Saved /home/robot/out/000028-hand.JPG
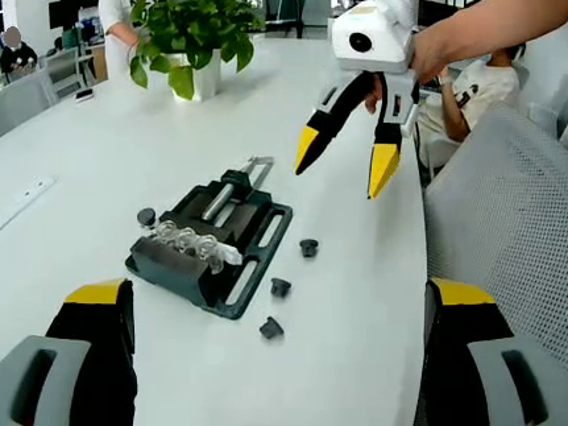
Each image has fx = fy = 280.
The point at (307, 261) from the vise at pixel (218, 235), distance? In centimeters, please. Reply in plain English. The distance separating the point at (307, 261) and the vise at pixel (218, 235) is roughly 9.3 cm.
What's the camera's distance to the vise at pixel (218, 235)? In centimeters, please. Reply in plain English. Along the camera's viewing axis, the vise at pixel (218, 235) is 24.3 cm out.
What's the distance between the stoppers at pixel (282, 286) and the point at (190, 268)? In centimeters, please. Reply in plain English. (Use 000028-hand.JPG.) A straight line from the stoppers at pixel (282, 286) to the point at (190, 268) would be 8.1 cm long.
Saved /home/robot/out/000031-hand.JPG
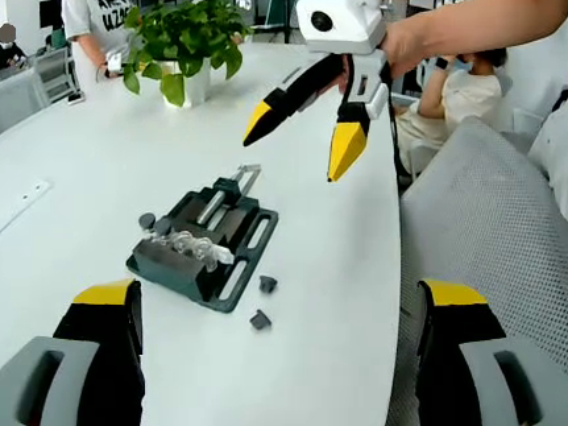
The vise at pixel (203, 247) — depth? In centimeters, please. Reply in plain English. From the lens, the vise at pixel (203, 247) is about 25.5 cm away.
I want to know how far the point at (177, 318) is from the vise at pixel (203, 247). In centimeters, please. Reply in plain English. Between the point at (177, 318) and the vise at pixel (203, 247), the distance is 7.8 cm.
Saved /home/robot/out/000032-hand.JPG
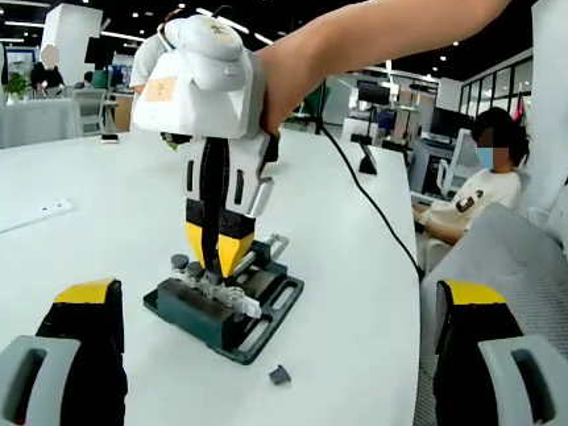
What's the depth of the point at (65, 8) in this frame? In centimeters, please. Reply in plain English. Seen from the camera, the point at (65, 8) lies at a depth of 279.1 cm.
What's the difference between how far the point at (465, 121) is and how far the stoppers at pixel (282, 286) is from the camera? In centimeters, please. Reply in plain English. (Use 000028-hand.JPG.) The additional distance from the camera to the point at (465, 121), beyond the stoppers at pixel (282, 286), is 51.1 cm.
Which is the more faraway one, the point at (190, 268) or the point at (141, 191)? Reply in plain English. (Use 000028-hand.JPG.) Out of the point at (190, 268) and the point at (141, 191), the one further from the camera is the point at (141, 191).
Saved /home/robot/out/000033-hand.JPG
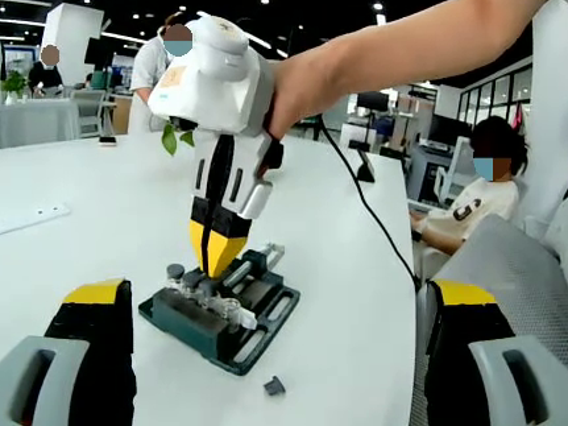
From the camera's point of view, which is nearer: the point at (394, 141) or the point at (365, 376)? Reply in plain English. Depth-wise, of the point at (394, 141) and the point at (365, 376), the nearer is the point at (365, 376).
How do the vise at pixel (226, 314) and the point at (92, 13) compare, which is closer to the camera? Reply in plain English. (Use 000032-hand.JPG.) Between the vise at pixel (226, 314) and the point at (92, 13), the one more in the foreground is the vise at pixel (226, 314).
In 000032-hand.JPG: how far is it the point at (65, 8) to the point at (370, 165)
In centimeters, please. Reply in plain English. The vector from the point at (65, 8) to the point at (370, 165) has a length of 572.9 cm.
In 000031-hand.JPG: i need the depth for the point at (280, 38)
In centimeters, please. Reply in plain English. The point at (280, 38) is at a depth of 170.0 cm.
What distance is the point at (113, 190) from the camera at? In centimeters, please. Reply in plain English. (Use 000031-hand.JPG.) Along the camera's viewing axis, the point at (113, 190) is 39.2 cm out.
